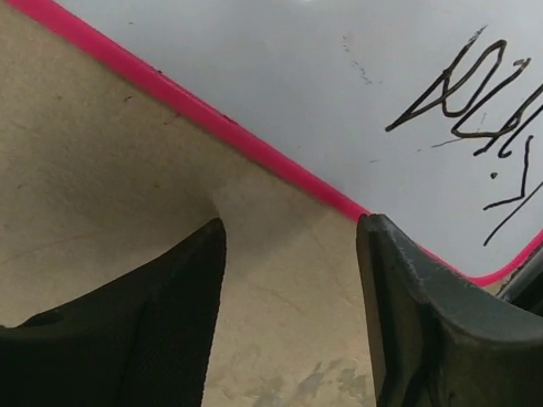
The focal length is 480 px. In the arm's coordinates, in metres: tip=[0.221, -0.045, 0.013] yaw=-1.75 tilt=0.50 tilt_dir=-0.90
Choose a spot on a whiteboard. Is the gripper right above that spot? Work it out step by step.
Whiteboard: pixel (442, 30)
Spot straight below the gripper: (289, 205)
Gap right in the picture: about 0.049 m
Gap up in the picture: about 0.056 m
Picture right, in the arm's axes = (cos(yaw), sin(yaw)) = (cos(-1.75), sin(-1.75)) = (-0.178, -0.984)
Picture up, in the arm's axes = (-sin(yaw), cos(yaw)) = (0.984, -0.178)
Move = gap right * picture right + gap up * picture up = 0.049 * (-0.178, -0.984) + 0.056 * (0.984, -0.178) = (0.046, -0.058) m
Goal = tip + move = (0.221, -0.045) + (0.046, -0.058) = (0.267, -0.103) m
Distance to move = sqrt(0.046^2 + (-0.058)^2) = 0.074 m
Lined up (within 0.02 m)? 0.074 >= 0.02, so no
